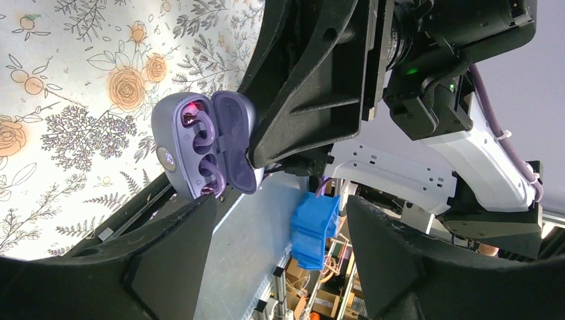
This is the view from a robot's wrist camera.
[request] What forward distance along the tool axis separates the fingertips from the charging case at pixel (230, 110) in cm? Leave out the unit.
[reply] 3.4
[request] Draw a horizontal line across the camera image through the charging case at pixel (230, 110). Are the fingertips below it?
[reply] yes
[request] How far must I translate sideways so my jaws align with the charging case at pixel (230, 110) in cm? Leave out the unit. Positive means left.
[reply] +2.6
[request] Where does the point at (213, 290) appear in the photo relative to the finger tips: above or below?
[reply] below
